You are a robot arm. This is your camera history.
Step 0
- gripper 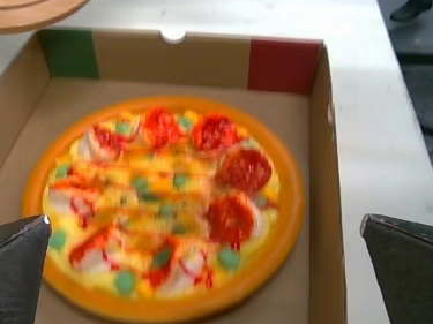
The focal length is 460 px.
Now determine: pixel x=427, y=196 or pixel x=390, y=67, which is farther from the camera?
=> Pixel x=390, y=67 is farther.
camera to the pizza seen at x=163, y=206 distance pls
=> 26.9 cm, roughly.
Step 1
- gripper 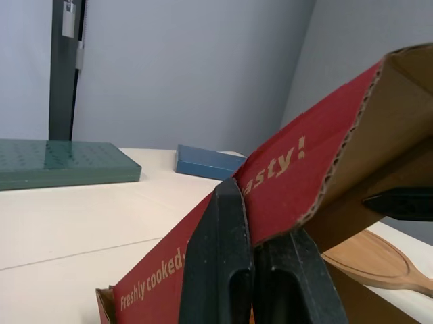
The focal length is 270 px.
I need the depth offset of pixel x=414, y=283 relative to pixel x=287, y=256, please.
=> Pixel x=414, y=283 is farther by 31.1 cm.
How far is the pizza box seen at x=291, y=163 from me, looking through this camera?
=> 6.9 cm.
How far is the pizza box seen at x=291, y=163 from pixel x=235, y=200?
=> It comes to 1.8 cm.
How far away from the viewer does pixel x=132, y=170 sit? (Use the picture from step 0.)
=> Pixel x=132, y=170 sits about 28.7 cm away.
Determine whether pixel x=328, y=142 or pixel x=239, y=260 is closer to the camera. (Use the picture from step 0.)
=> Going with pixel x=239, y=260.
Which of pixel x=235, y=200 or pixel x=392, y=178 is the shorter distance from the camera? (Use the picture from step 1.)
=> Pixel x=235, y=200 is the nearer one.
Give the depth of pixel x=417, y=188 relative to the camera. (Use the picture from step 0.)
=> It's 31.1 cm away.
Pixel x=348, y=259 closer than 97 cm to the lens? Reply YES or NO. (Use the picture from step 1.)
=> YES.
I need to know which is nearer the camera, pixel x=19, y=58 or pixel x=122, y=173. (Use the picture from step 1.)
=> The nearer one is pixel x=122, y=173.
